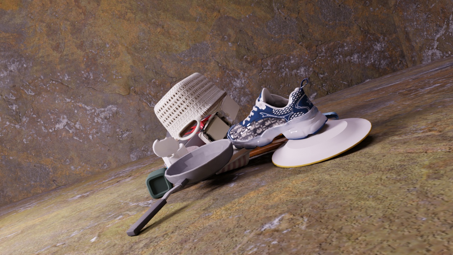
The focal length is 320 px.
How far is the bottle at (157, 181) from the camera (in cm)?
87.8
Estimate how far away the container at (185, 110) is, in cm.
102.3
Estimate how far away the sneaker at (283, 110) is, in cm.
80.1
